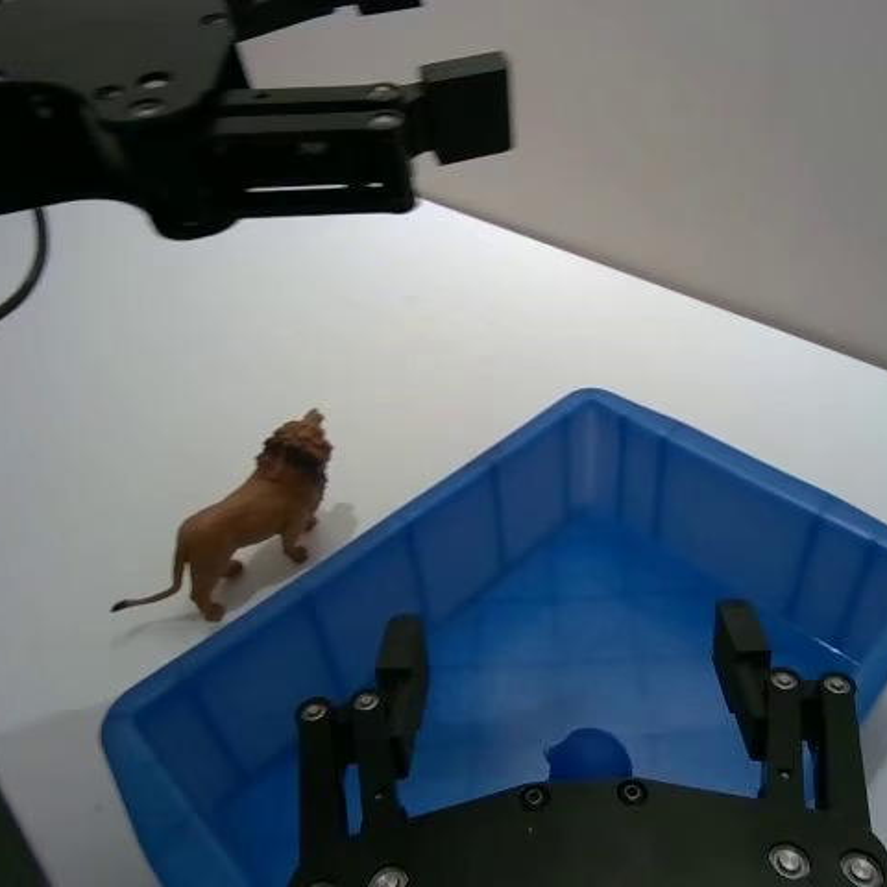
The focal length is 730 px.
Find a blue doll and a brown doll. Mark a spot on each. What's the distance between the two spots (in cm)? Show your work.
Blue doll: pixel (590, 754), depth ≈ 28.3 cm
Brown doll: pixel (248, 527), depth ≈ 32.7 cm
Offset in the image plane ≈ 17.3 cm
Depth offset = 32.7 - 28.3 = 4.4 cm
Straight-line distance = sqrt(offset in the image plane^2 + depth offset^2) = sqrt(17.3^2 + 4.4^2) = 17.9 cm
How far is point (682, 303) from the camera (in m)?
0.536
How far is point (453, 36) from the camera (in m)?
0.577
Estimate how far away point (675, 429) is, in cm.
32.0
